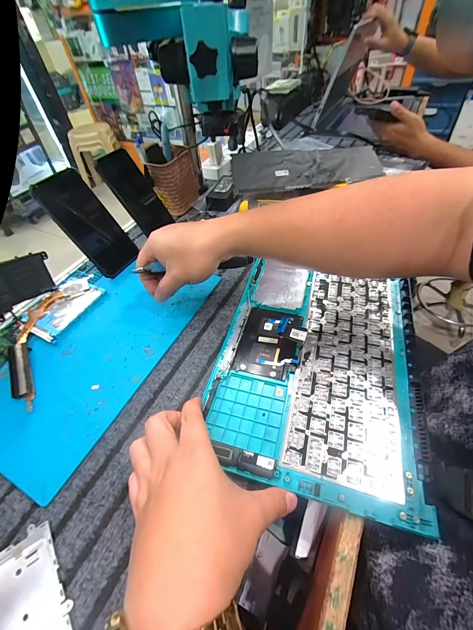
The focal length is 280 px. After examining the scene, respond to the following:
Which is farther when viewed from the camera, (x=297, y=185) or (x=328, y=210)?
(x=297, y=185)

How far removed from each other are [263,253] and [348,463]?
0.772ft

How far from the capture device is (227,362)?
1.147 feet

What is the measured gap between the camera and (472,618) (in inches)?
6.79

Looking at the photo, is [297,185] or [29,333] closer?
[29,333]

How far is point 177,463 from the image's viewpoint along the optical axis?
0.726 ft

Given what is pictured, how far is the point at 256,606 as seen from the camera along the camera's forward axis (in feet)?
1.087

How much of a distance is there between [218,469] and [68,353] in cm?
27.6

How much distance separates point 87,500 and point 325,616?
0.730 feet

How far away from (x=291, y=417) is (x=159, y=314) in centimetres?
23.4

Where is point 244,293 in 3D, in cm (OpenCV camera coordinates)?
(1.2, -3.3, 43.0)

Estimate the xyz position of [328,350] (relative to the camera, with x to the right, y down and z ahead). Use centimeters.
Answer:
(11.4, 4.4, 35.2)

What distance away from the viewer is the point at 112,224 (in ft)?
1.570

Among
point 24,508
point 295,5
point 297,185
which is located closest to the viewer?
point 24,508

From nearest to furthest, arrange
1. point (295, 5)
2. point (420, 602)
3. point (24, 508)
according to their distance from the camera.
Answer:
1. point (420, 602)
2. point (24, 508)
3. point (295, 5)

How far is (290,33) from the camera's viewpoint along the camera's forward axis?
151.9 cm

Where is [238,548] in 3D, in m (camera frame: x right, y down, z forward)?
(0.001, 0.147, 0.177)

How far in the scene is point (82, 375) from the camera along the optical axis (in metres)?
0.357

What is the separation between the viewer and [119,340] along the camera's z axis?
15.37 inches

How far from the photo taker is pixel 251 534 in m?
0.189

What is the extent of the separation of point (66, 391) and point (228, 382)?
0.650 ft

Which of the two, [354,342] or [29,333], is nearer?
[354,342]

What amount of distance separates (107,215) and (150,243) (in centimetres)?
18.2
